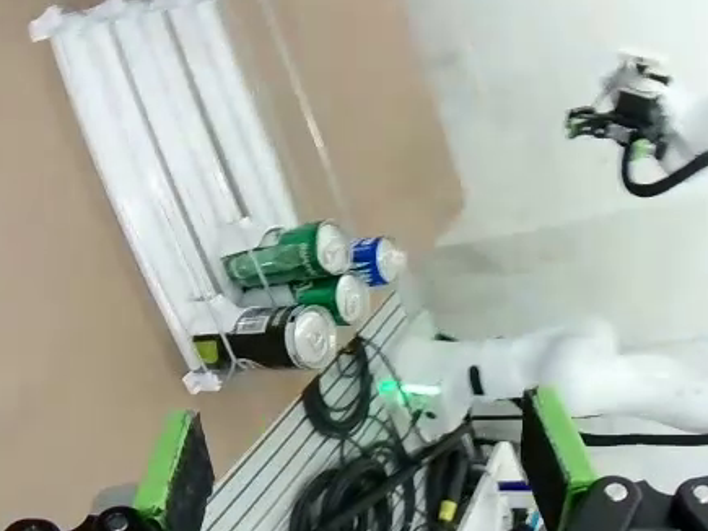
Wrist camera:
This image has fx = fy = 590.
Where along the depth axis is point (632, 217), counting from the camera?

Close to 187.3 centimeters.

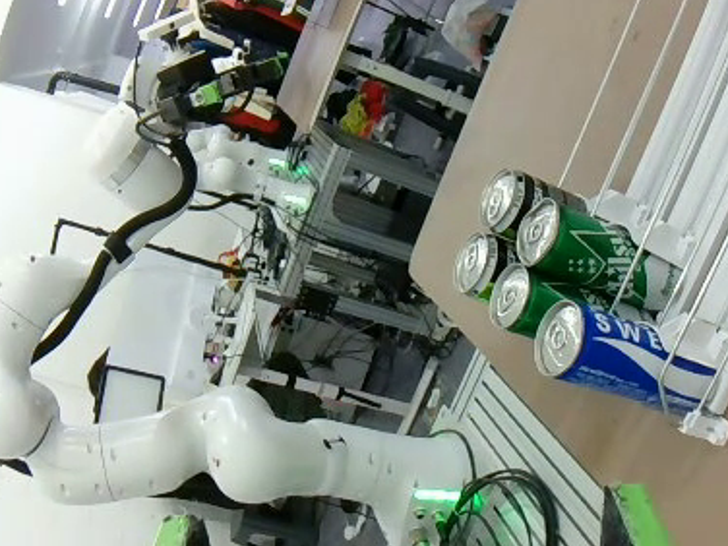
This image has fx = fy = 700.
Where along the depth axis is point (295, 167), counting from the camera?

Close to 309.2 centimeters.

